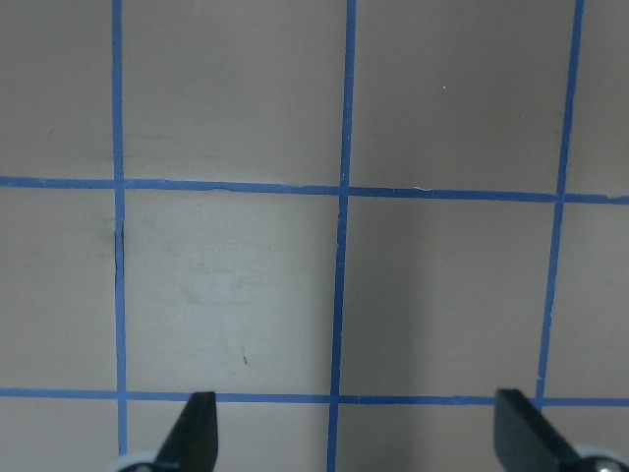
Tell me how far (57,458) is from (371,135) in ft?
1.674

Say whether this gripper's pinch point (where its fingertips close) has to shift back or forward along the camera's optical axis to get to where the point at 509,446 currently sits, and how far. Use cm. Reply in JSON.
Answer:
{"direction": "back", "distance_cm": 2.6}

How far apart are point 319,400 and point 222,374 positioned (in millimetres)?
115

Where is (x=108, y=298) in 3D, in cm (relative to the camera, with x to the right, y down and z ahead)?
(-23.1, 6.9, 49.9)

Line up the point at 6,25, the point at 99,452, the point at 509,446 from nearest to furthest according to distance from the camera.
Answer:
the point at 509,446, the point at 6,25, the point at 99,452

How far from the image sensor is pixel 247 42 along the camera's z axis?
472 millimetres

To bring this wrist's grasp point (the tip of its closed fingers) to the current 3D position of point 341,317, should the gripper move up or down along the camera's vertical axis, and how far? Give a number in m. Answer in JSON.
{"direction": "down", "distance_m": 0.034}

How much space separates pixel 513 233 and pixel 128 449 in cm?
50.1

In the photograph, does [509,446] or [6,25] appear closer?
[509,446]

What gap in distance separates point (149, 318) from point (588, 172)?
1.672 ft

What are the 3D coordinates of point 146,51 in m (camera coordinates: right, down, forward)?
(-0.178, -0.190, 0.469)

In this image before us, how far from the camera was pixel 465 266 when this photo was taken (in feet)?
1.666

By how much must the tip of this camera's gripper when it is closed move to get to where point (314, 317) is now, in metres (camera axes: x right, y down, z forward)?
(-0.016, 0.033, 0.349)

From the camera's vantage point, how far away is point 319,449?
0.528m

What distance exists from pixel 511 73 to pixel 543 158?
0.099 metres

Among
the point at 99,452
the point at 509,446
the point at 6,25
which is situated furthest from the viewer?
the point at 99,452

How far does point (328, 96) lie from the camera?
0.481 meters

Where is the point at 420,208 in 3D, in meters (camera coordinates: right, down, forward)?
(0.111, -0.029, 0.499)

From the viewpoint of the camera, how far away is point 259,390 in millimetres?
518

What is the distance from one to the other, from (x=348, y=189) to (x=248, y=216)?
0.113 m

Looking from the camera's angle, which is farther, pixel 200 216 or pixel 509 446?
pixel 200 216

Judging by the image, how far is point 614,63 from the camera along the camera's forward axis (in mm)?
486

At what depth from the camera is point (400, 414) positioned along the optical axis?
527 mm

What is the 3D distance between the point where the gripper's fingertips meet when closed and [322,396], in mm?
382

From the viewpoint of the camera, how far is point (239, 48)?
0.472 metres

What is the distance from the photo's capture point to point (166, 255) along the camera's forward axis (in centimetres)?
49.6

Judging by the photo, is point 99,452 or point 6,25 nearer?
point 6,25
